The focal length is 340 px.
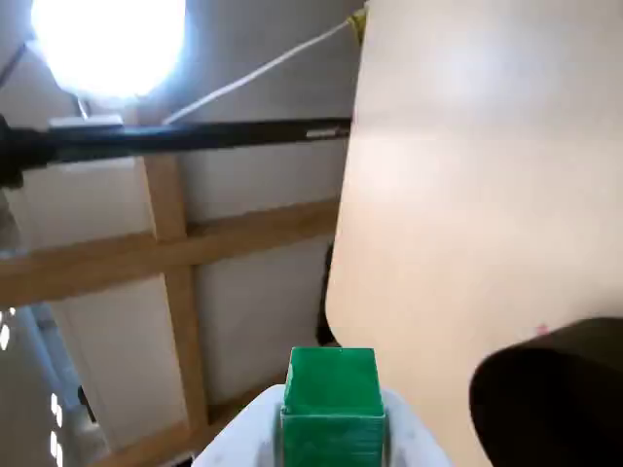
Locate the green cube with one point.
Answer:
(332, 388)

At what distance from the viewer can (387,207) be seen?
0.36m

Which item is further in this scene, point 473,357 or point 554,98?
point 473,357

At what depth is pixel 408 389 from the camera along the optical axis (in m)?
0.40

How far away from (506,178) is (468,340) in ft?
0.48

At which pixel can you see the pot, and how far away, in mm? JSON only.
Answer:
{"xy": [555, 388], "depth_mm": 251}

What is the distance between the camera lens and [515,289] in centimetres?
26.4

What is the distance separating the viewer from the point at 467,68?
0.26 m

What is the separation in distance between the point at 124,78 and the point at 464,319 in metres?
0.37

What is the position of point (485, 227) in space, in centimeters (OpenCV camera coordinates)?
(16.1, -2.3, 27.2)

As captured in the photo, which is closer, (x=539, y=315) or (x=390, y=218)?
(x=539, y=315)

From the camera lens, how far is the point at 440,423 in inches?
14.37

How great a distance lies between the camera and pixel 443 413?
0.36 metres

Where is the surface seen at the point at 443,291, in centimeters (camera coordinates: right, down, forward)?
(15.2, 3.4, 32.2)

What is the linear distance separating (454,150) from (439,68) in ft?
0.22

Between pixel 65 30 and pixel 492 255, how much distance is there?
0.38 m

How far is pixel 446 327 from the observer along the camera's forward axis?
0.33m

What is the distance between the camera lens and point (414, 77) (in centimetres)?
30.2
